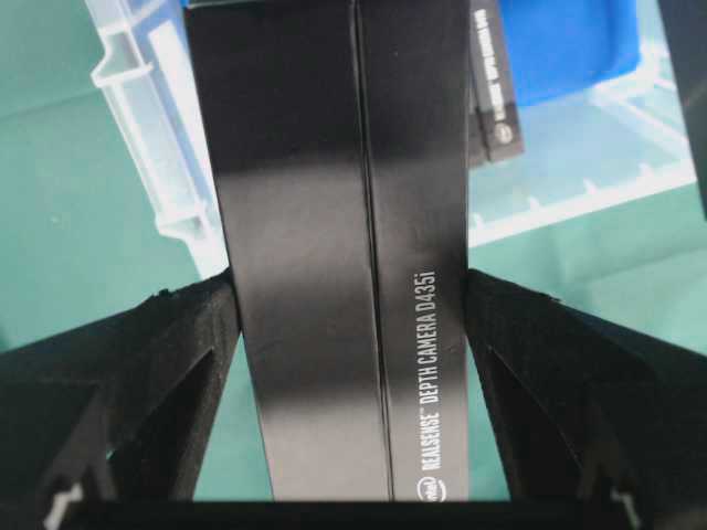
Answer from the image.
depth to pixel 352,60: 13.4 centimetres.
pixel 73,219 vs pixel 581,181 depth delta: 12.5 centimetres.
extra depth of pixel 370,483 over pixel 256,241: 2.7 centimetres.
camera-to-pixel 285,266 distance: 15.1 centimetres.
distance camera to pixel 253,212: 14.5 centimetres.
